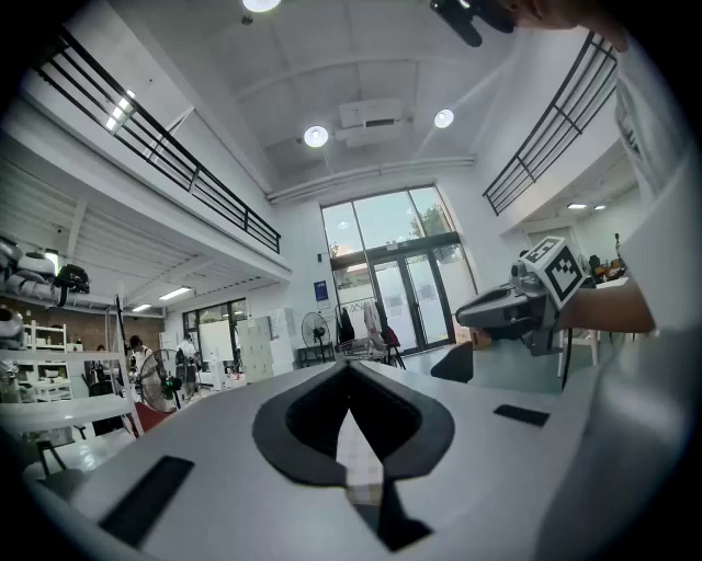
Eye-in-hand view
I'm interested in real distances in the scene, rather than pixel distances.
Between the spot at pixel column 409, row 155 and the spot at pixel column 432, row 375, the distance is 5.39 m.
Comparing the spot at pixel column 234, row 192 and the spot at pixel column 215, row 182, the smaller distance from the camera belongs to the spot at pixel column 215, row 182.
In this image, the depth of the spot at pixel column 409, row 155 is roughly 3.95 m.
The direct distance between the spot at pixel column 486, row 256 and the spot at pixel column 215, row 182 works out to 6.00 m.
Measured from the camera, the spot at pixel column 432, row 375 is 1.09 m away.
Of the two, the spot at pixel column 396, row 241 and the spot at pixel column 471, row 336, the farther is the spot at pixel column 396, row 241.
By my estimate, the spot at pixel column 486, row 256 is 3.46 m from the camera.
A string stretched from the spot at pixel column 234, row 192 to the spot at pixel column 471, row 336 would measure 5.61 m.
